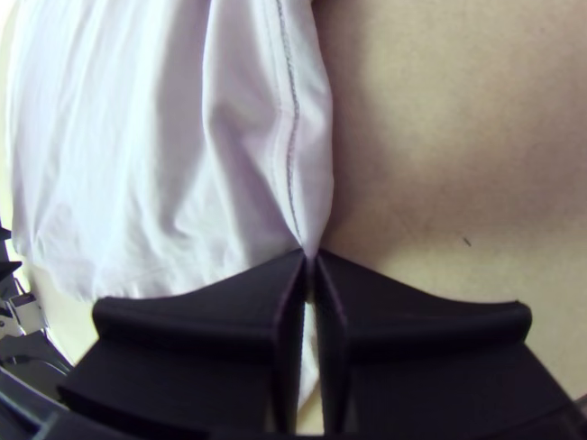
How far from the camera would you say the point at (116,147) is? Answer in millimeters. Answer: 166 mm.
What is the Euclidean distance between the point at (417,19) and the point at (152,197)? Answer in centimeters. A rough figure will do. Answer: 14 cm.
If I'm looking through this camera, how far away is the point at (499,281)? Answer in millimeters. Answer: 95 mm.
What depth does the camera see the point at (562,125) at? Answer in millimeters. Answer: 72 mm.
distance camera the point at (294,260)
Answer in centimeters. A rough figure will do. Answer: 9 cm.
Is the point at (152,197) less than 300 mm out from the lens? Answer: Yep.
